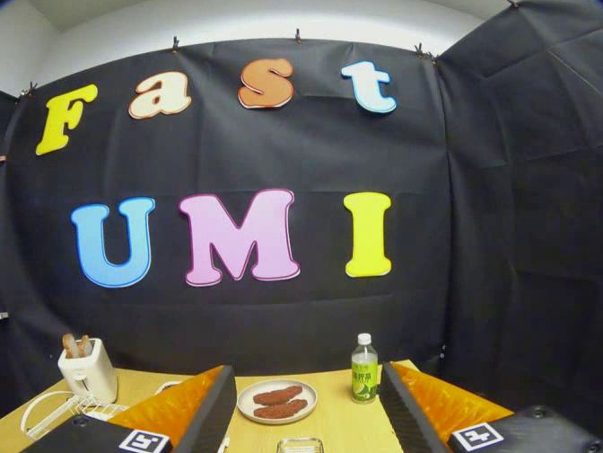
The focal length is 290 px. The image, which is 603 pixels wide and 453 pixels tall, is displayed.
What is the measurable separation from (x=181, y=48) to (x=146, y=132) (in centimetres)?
44.4

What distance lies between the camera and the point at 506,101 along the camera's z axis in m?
0.71

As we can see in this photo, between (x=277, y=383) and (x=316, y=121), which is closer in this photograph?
(x=277, y=383)

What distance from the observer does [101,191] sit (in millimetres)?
787

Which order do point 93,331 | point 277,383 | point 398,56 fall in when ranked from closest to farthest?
point 277,383 → point 93,331 → point 398,56

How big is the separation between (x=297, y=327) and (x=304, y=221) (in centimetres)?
37.2

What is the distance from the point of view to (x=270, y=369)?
821mm

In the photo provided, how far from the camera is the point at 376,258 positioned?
91.1cm

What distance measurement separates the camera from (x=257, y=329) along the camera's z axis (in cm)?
82.9

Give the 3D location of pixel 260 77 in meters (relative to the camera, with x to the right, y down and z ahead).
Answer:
(-0.147, -0.608, 0.913)

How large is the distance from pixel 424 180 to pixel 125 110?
1.10 m

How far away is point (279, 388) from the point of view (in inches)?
25.76

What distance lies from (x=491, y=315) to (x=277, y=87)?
3.734 ft

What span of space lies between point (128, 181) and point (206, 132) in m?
0.30

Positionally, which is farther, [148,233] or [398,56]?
[398,56]

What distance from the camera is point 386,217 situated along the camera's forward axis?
3.047 ft

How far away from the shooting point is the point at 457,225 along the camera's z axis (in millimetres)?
966

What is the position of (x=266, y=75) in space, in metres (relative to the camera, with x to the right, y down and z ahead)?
(-0.129, -0.624, 0.917)

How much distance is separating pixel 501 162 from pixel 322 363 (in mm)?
955

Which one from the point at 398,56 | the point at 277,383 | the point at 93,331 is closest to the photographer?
the point at 277,383

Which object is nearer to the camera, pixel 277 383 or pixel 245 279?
pixel 277 383

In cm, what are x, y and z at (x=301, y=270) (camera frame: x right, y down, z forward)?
(0.1, 15.1, 86.7)

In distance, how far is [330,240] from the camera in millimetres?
891
